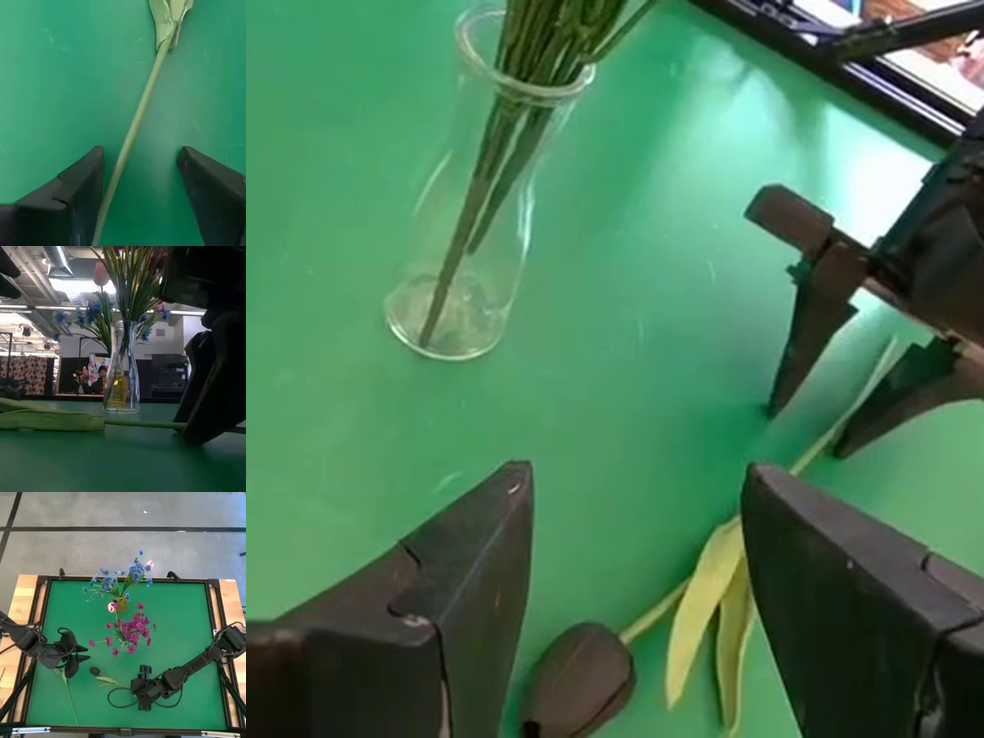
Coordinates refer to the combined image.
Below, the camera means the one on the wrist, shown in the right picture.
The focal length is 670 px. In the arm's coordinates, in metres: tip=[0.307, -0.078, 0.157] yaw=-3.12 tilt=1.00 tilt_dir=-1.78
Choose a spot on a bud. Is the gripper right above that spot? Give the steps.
Bud: at (578, 677)
Going straight down, the gripper lands at: (424, 681)
Gap right in the image ≈ 0.050 m
Gap up in the image ≈ 0.001 m
Image right, in the arm's axes = (cos(yaw), sin(yaw)) = (cos(-3.12), sin(-3.12)) = (-1.000, -0.022)
Image up, in the arm's axes = (-sin(yaw), cos(yaw)) = (0.022, -1.000)
Move = gap right × image right + gap up × image up = 0.050 × (-1.000, -0.022) + 0.001 × (0.022, -1.000) = (-0.050, -0.002) m
New position = tip + move = (0.307, -0.078) + (-0.050, -0.002) = (0.257, -0.080) m
Length of the move = √((-0.050)² + (-0.002)²) = 0.050 m
Lined up (within 0.02 m)? 0.050 ≥ 0.02, so no
